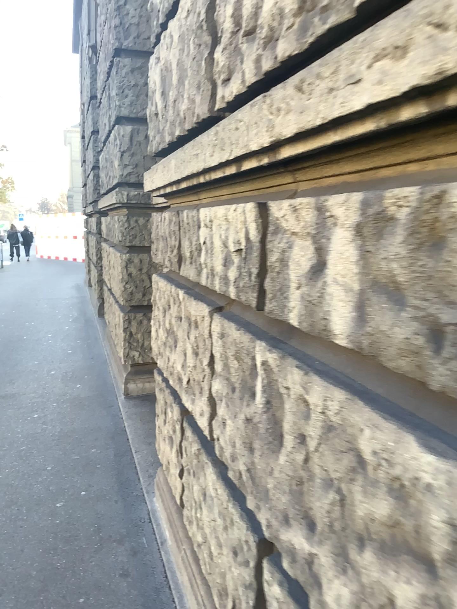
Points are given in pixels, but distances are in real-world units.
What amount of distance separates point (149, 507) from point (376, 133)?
8.10 ft

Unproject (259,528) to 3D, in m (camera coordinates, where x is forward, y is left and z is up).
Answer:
(1.17, -0.07, -0.53)

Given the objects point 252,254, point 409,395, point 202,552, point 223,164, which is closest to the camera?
point 409,395

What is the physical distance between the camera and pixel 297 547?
1001 mm

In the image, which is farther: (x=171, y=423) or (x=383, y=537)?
(x=171, y=423)

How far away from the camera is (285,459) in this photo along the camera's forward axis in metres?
1.02

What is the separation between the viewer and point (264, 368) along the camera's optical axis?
3.63 ft

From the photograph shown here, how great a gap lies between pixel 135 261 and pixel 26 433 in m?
1.57

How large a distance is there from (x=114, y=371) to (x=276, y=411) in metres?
4.12

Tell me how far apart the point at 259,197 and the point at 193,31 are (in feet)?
2.44

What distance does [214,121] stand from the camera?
4.44 ft

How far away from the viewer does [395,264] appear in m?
0.67

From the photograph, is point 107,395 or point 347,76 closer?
point 347,76

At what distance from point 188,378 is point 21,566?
1270 millimetres

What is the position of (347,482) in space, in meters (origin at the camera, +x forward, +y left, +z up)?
(0.77, -0.18, -0.28)

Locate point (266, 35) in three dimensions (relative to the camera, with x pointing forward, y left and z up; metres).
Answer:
(1.06, -0.08, 0.55)

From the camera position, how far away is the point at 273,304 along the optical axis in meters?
1.07

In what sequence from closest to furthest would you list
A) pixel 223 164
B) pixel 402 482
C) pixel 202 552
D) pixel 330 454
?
pixel 402 482
pixel 330 454
pixel 223 164
pixel 202 552

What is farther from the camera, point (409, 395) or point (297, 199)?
point (297, 199)

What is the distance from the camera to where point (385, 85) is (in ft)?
2.06

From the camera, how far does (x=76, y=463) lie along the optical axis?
3.21 meters

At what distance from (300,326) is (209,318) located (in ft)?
2.11

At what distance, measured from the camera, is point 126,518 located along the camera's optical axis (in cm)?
262
